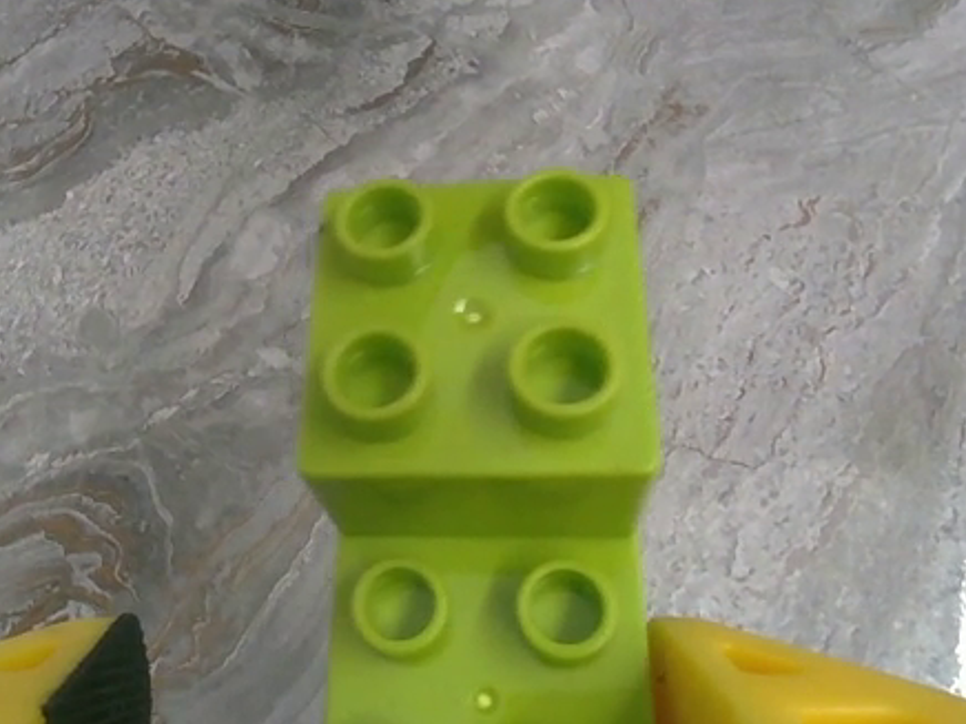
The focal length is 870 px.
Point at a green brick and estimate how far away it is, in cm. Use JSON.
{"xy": [479, 392], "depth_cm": 7.8}
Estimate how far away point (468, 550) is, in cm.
8.8
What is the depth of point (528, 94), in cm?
26.6
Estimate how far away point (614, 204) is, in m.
0.08
